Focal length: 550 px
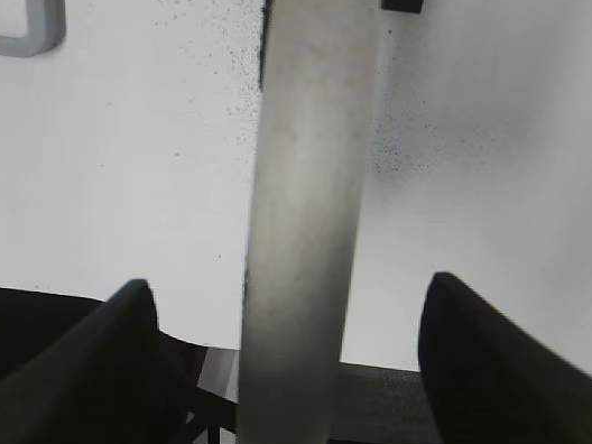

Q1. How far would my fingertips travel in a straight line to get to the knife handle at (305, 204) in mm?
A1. 43

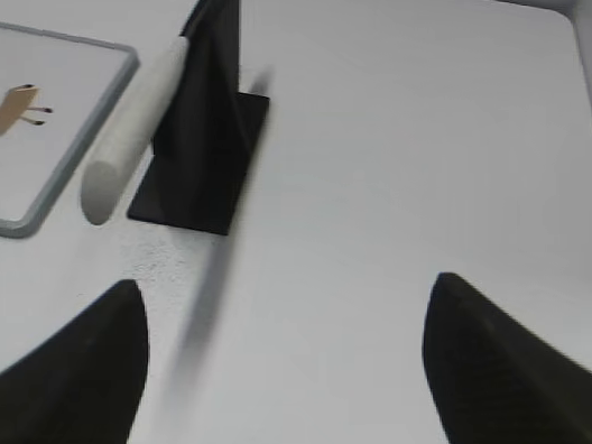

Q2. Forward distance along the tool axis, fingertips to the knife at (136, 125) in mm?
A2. 168

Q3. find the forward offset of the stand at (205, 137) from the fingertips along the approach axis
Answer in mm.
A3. 291

